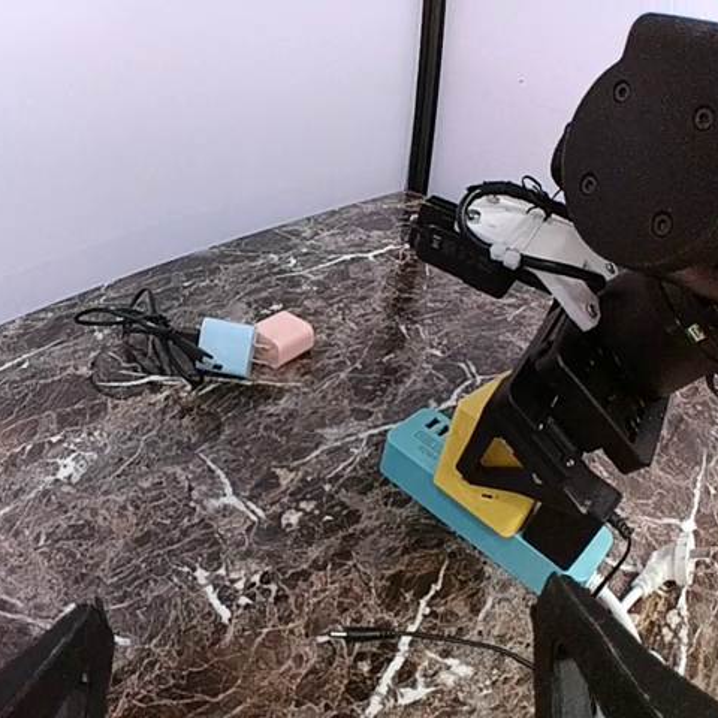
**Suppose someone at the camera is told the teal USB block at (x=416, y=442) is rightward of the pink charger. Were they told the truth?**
yes

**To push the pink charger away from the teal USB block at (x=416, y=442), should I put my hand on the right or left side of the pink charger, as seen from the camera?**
right

